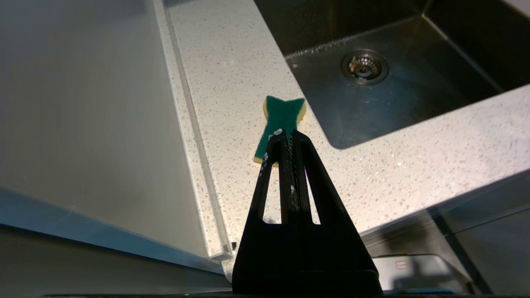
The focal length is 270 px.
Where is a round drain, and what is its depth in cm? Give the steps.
Pixel: (363, 65)
Opposite edges: (341, 67), (388, 67)
Size in the image = 388 - 341 = 47 px
Real size ≈ 11.8 cm
Distance = focal length · real size / size in the image = 270 · 11.8 / 47 = 67.8 cm
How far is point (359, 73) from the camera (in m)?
0.686
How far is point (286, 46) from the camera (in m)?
0.704
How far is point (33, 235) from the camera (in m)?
0.102
